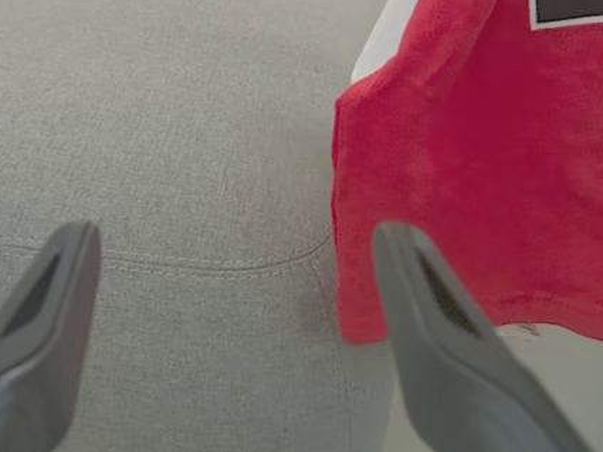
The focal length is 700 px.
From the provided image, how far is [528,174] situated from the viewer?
0.302 m

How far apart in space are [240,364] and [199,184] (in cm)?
9.7

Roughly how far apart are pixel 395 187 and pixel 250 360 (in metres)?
0.125

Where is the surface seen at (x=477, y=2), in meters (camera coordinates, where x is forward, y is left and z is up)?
(0.267, -0.067, 0.086)

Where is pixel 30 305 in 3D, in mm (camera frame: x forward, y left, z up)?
(89, 34, -10)

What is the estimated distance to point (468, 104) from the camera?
0.295 m

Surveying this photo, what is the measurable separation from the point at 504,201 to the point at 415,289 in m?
0.230

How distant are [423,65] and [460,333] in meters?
0.207

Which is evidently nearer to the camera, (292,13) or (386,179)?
(386,179)

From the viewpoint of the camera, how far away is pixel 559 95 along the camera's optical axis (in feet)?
0.935

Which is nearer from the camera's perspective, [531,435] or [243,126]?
[531,435]

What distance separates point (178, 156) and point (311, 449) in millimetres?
177

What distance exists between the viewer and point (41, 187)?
0.373m

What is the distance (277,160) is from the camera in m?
0.409

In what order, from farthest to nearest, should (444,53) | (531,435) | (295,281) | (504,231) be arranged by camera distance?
(295,281) > (504,231) > (444,53) > (531,435)

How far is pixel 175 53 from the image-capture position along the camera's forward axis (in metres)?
0.485

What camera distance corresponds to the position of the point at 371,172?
0.984ft

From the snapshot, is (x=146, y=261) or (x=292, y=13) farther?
(x=292, y=13)

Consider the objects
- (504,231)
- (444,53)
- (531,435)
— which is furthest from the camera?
(504,231)

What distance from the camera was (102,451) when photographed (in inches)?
15.54

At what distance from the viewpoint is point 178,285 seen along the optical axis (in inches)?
14.11

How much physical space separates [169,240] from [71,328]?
0.278 m

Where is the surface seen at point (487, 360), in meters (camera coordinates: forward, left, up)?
(0.082, -0.020, -0.015)
